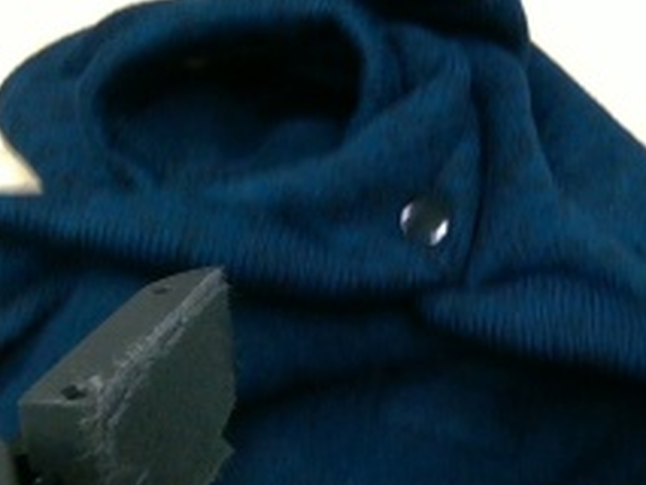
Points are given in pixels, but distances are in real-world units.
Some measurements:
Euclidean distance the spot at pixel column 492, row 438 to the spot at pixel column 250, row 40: 13.0 cm
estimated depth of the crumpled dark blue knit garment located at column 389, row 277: 15.0 cm
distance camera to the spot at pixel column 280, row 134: 20.0 cm
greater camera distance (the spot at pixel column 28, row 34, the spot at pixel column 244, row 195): the spot at pixel column 28, row 34
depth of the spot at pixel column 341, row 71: 19.5 cm
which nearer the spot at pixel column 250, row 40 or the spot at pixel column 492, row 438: the spot at pixel column 492, row 438
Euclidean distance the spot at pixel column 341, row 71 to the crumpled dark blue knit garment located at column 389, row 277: 7.4 cm
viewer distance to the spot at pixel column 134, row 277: 17.2 cm
